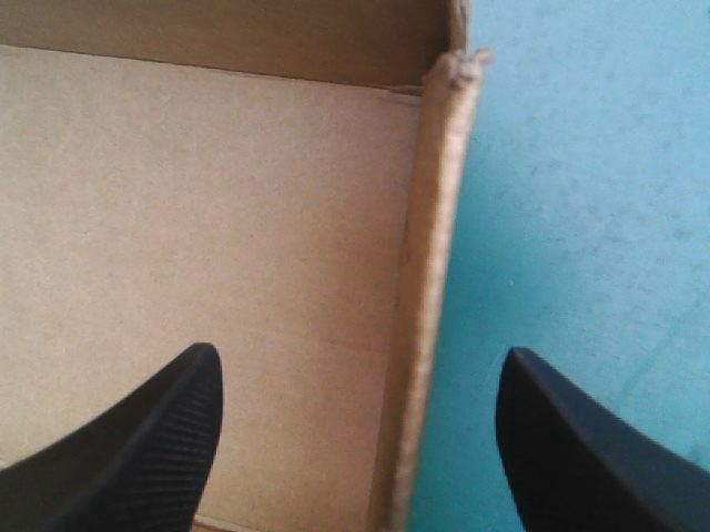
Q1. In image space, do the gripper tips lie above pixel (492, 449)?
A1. yes

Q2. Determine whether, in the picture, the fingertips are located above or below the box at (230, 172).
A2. below

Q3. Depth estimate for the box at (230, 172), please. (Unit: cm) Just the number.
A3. 20.1

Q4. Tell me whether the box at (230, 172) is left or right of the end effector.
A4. left

